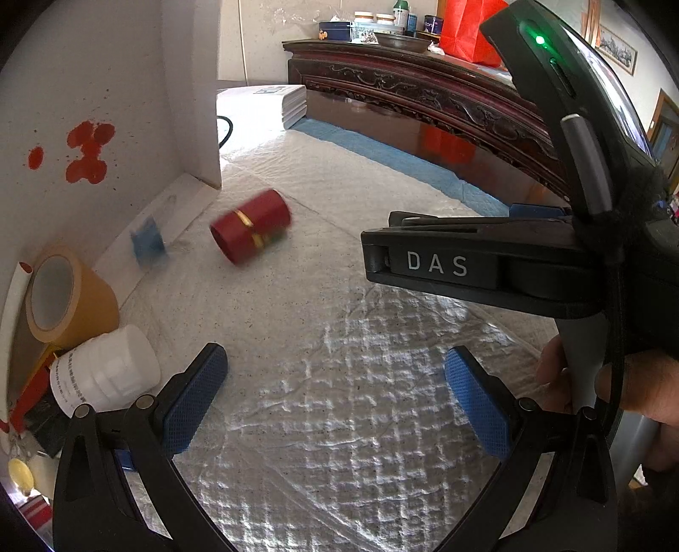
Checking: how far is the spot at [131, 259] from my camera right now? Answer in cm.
14.1 cm

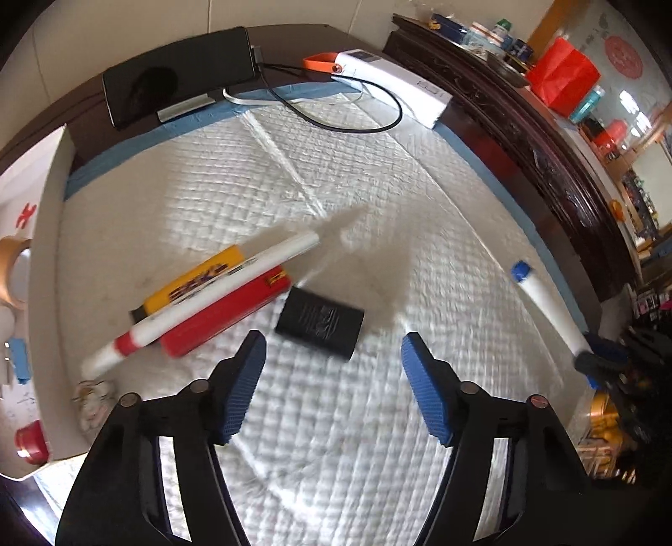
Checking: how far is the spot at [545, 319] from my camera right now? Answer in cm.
19.1 cm

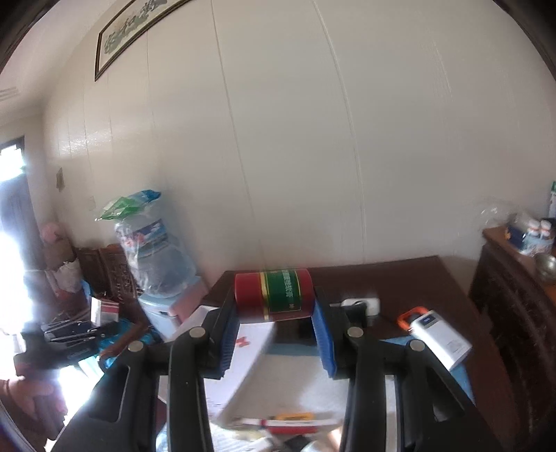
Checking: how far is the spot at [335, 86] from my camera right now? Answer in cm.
53.6 cm

